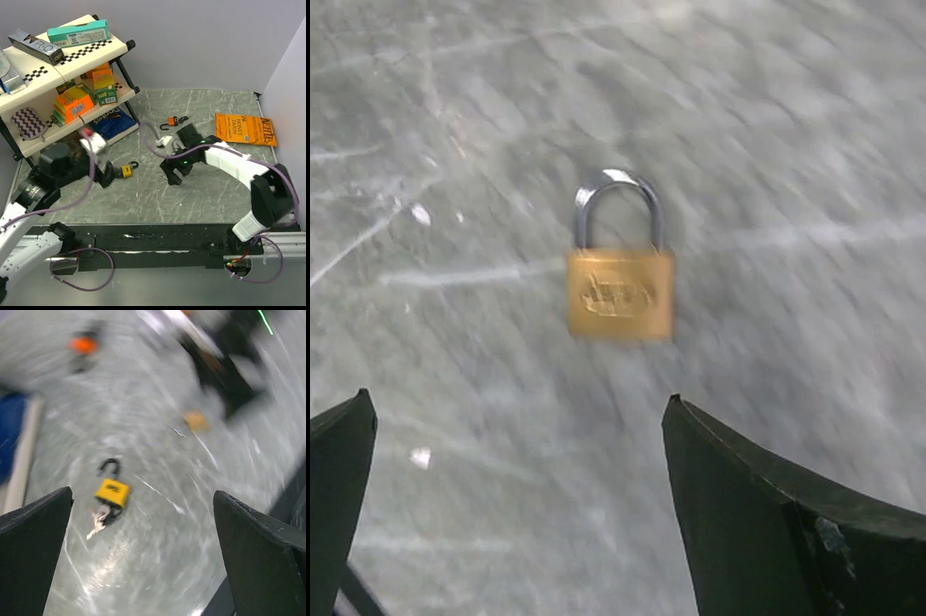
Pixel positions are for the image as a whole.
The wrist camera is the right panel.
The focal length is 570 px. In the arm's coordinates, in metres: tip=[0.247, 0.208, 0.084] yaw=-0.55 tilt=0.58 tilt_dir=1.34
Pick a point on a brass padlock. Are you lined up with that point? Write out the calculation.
Brass padlock: at (619, 295)
Going straight down, the gripper lands at: (562, 329)
Offset right in the image ≈ 0.021 m
Offset up in the image ≈ 0.016 m
Image right, in the arm's axes = (cos(yaw), sin(yaw)) = (cos(-0.55), sin(-0.55)) = (0.853, -0.523)
Image up, in the arm's axes = (-sin(yaw), cos(yaw)) = (0.523, 0.853)
Move = offset right * image right + offset up * image up = 0.021 * (0.853, -0.523) + 0.016 * (0.523, 0.853) = (0.026, 0.003) m
Goal = tip + move = (0.247, 0.208) + (0.026, 0.003) = (0.273, 0.211) m
Distance to move = sqrt(0.026^2 + 0.003^2) = 0.026 m
Lined up (within 0.02 m)? 0.026 >= 0.02, so no
